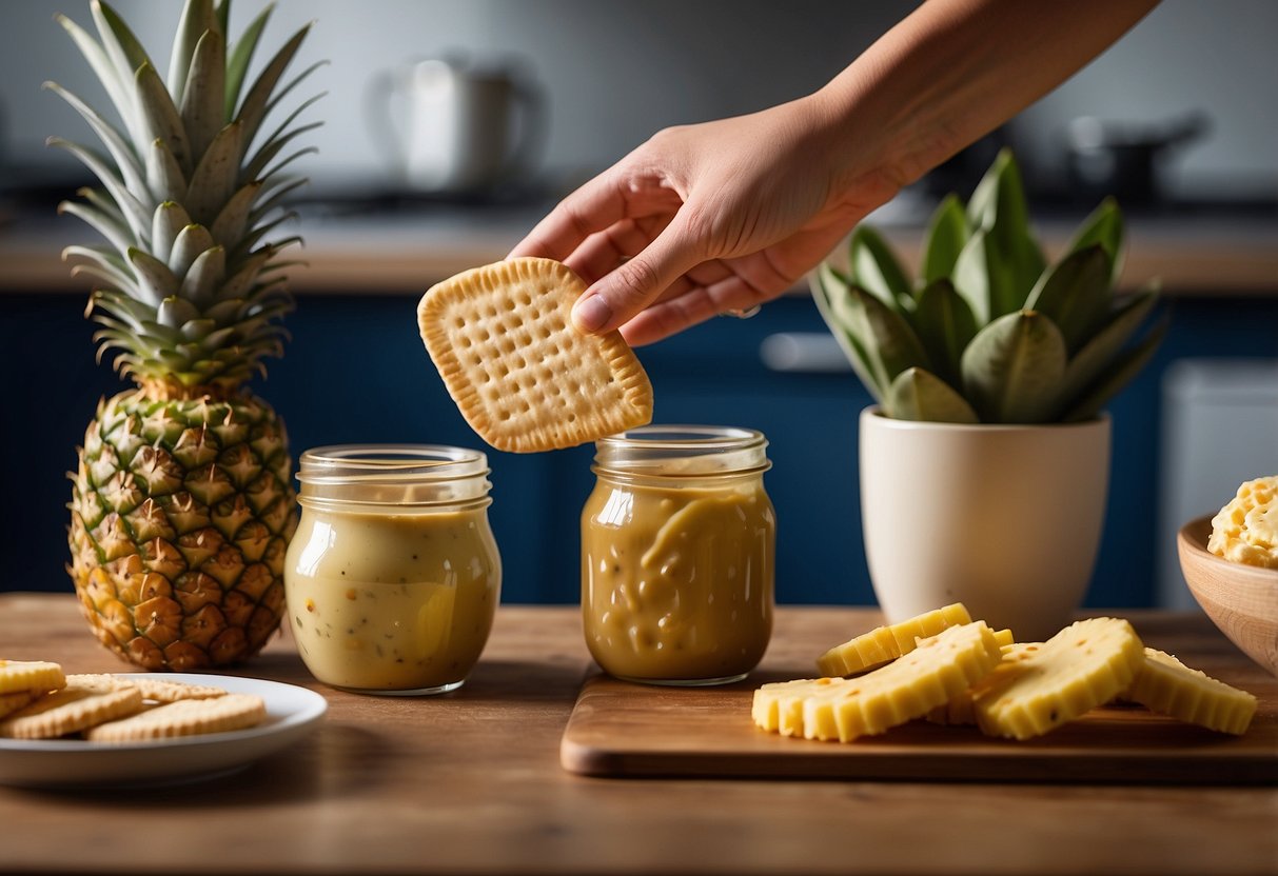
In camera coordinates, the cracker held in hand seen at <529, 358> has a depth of 89.3 cm.
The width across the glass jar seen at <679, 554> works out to 7.8 cm.
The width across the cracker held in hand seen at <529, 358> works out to 7.6 cm.
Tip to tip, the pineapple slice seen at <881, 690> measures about 9.2 cm.
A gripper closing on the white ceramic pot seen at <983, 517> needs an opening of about 10.6 cm.
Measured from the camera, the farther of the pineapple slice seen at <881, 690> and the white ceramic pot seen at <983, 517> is the white ceramic pot.
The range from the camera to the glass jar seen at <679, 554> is 86.6 cm.
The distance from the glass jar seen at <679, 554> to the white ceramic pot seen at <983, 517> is 15.8 cm.
